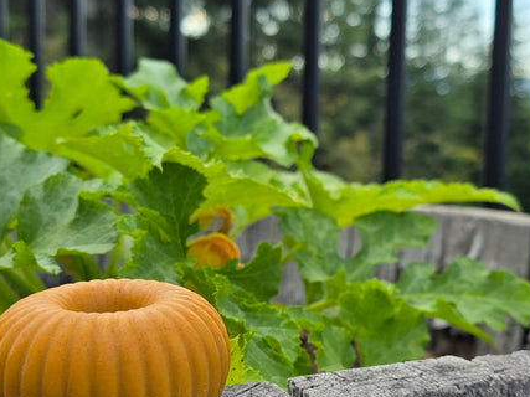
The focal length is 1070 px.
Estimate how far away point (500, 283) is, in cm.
81.5
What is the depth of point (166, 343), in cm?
56.7
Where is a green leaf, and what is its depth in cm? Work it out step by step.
Position in the image: (391, 195)
Opposite edges: (312, 195), (515, 200)
Size in the image = √((515 - 312)² + (200 - 195)²) = 203 px
True size ≈ 15.9 cm
Depth = focal length · true size / size in the image = 1070 · 15.9 / 203 = 83.8 cm
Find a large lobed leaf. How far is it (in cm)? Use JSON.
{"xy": [473, 293], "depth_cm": 81.2}
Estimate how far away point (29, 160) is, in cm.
75.2
